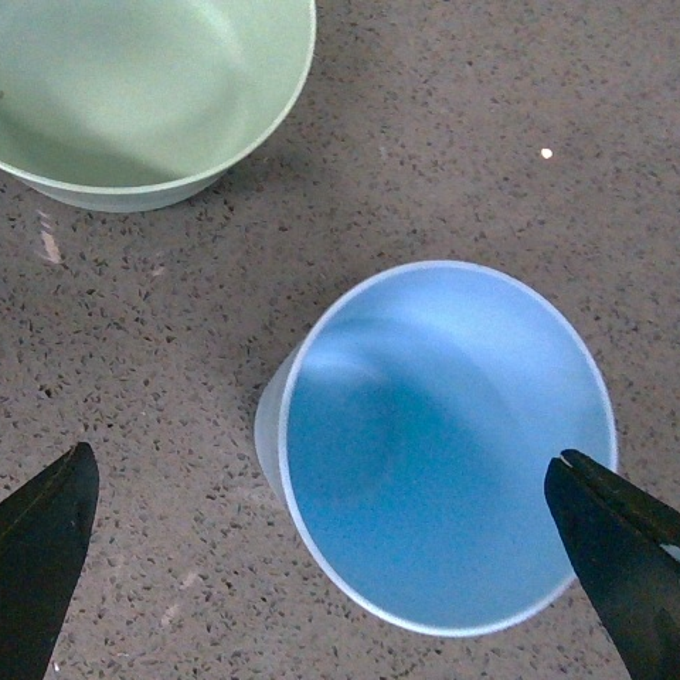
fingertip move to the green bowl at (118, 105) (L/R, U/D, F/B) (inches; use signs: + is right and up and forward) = -2.4, 1.7, 5.4
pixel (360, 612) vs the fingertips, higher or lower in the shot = lower
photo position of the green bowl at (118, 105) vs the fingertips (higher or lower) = higher
